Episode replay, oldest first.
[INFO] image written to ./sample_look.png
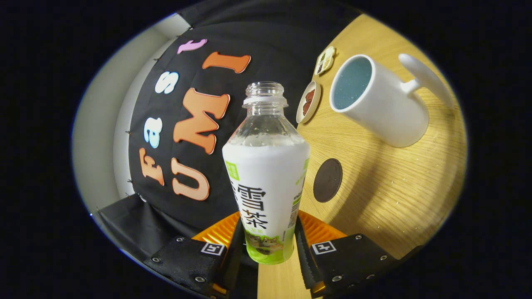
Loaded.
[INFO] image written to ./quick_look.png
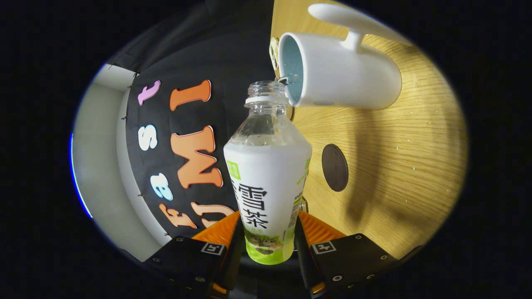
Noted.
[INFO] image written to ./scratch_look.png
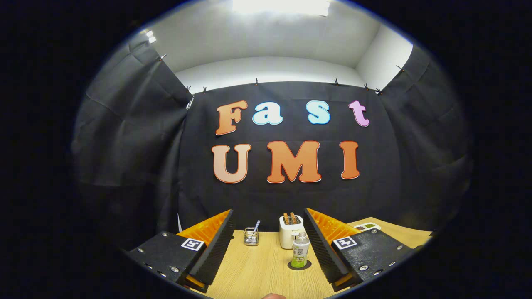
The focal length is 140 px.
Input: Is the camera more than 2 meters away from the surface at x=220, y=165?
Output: no
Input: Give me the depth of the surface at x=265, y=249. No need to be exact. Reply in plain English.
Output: From the viewpoint of this photo, the surface at x=265, y=249 is 0.50 meters away.
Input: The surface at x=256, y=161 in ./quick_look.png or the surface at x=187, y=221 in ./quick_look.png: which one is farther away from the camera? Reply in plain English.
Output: Depth comparison of the surface at x=256, y=161 in ./quick_look.png and the surface at x=187, y=221 in ./quick_look.png: the farther is the surface at x=187, y=221 in ./quick_look.png.
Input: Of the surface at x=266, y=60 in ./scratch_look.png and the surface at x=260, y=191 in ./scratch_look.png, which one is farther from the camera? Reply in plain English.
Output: Between the surface at x=266, y=60 in ./scratch_look.png and the surface at x=260, y=191 in ./scratch_look.png, the one that lies farther from the camera is the surface at x=266, y=60 in ./scratch_look.png.
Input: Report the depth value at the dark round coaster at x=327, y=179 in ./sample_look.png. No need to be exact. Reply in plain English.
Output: The distance between the camera and the dark round coaster at x=327, y=179 in ./sample_look.png comes out to 0.29 meters.
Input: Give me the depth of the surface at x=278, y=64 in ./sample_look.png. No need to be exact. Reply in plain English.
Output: The surface at x=278, y=64 in ./sample_look.png sits 0.58 meters from the camera.
